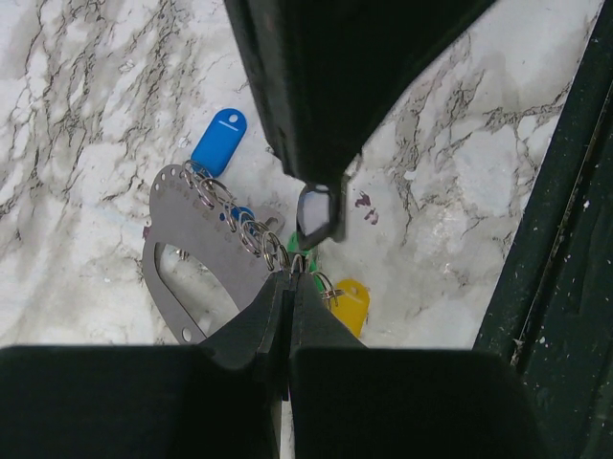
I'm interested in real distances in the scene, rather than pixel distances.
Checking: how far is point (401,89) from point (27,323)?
26 cm
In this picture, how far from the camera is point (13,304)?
23 cm
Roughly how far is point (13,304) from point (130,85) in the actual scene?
16 cm
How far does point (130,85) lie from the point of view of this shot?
25 cm
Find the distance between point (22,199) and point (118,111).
8 cm
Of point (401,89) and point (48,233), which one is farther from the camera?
Point (48,233)
